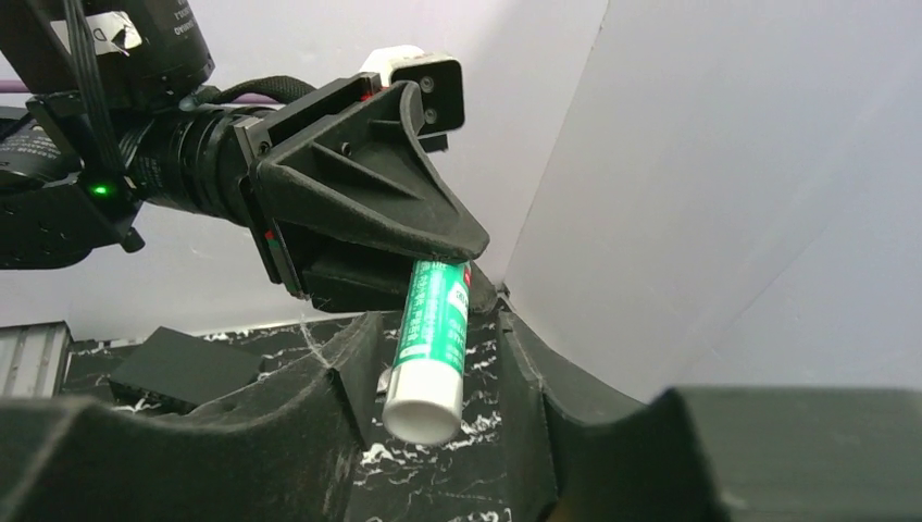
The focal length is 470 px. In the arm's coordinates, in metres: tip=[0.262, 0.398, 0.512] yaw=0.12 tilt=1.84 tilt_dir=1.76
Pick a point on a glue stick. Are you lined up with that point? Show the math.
Glue stick: at (430, 338)
Spot straight below the gripper: (437, 321)
Gap right in the image ~ -0.004 m
Gap up in the image ~ -0.021 m
Image right, in the arm's axes = (cos(yaw), sin(yaw)) = (cos(0.12), sin(0.12)) = (0.993, 0.120)
Image up, in the arm's axes = (-sin(yaw), cos(yaw)) = (-0.120, 0.993)
Move = gap right * image right + gap up * image up = -0.004 * (0.993, 0.120) + (-0.021) * (-0.120, 0.993) = (-0.001, -0.021) m
Target = tip + move = (0.262, 0.398) + (-0.001, -0.021) = (0.261, 0.377) m
Distance to move = sqrt((-0.001)**2 + (-0.021)**2) = 0.021 m
Lined up (within 0.02 m)? 0.021 >= 0.02, so no
